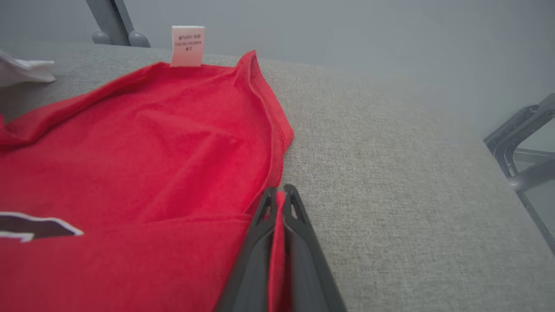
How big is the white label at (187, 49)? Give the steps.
Physical span ≈ 2.8 cm
Opposite edges: (187, 66), (188, 25)
Apparent span = √((188 − 187)² + (66 − 25)²) = 41 px
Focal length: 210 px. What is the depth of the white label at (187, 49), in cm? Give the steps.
Distance from the camera = focal length × physical span ÷ apparent span = 210 × 2.8 ÷ 41 = 14.3 cm
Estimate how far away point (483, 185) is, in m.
0.16
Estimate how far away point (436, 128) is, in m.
0.19
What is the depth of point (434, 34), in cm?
38.9
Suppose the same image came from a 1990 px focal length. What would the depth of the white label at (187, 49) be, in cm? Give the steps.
Distance from the camera = focal length × physical span ÷ apparent span = 1990 × 2.8 ÷ 41 = 135.9 cm
